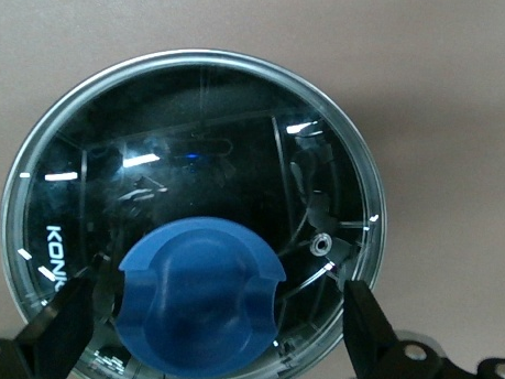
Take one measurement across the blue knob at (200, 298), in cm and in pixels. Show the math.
Physical size ~ 5.2 cm
Edge pixels: (123, 292), (274, 304)
Size in pixels = sqrt((274 - 123)**2 + (304 - 292)**2) = 151 px
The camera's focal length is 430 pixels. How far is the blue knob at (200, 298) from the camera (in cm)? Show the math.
Depth = focal length * physical size / size in pixels = 430 * 5.2 / 151 = 14.8 cm
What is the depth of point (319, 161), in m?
0.20
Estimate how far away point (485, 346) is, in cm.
32.6
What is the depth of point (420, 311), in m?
0.31
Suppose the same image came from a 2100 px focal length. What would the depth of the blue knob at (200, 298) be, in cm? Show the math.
Depth = focal length * physical size / size in pixels = 2100 * 5.2 / 151 = 72.3 cm
